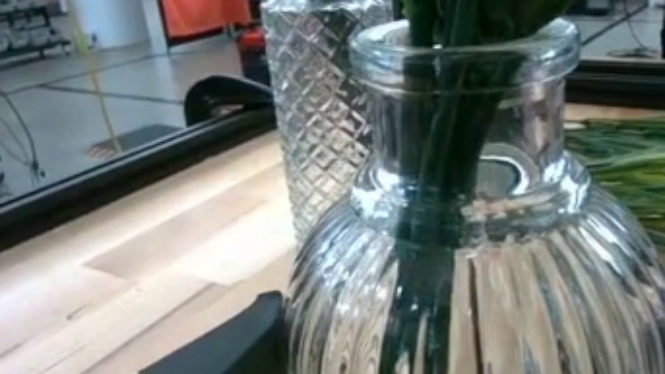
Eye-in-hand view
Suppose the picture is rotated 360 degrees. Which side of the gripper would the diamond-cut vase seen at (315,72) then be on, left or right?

left

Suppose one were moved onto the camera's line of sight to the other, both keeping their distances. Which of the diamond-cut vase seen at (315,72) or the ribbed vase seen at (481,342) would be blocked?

the diamond-cut vase

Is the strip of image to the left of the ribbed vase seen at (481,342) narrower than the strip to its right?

no

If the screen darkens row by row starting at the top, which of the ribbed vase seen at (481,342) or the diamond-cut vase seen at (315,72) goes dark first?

the diamond-cut vase

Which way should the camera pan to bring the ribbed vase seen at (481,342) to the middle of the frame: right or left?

right

